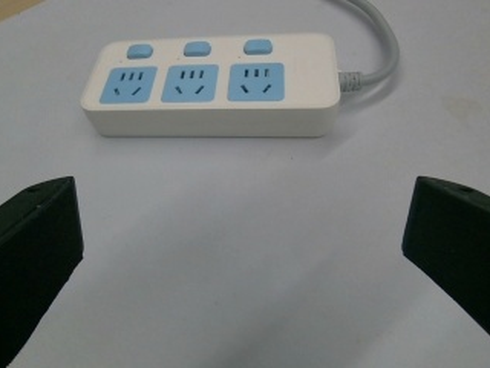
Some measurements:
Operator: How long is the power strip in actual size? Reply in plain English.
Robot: Taking its longest dimension, the power strip measures about 16.5 cm.
